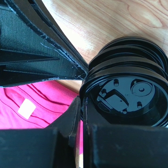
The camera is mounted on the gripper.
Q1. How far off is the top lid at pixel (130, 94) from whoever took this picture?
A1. 5.6 in

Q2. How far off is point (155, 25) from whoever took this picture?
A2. 6.7 in

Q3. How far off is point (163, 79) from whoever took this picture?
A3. 4.7 in

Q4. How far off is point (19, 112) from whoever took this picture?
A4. 11.4 in

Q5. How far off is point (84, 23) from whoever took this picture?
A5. 7.4 in

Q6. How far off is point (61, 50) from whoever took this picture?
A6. 4.2 in

